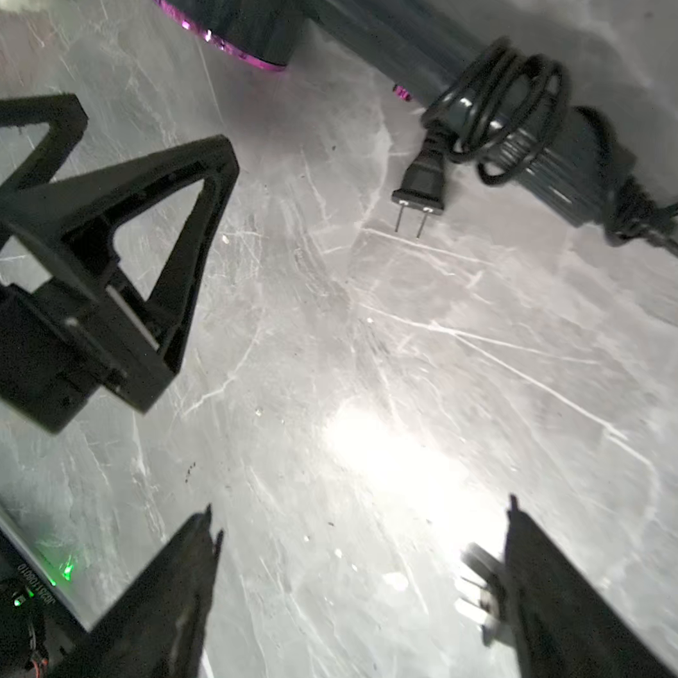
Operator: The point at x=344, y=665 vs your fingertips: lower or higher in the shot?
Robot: lower
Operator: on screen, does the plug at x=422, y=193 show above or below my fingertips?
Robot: above
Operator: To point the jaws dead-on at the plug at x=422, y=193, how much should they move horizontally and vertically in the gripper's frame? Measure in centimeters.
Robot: right 3.6 centimeters, then up 3.3 centimeters
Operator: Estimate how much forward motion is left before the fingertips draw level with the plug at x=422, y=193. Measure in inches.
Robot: 5.8 inches
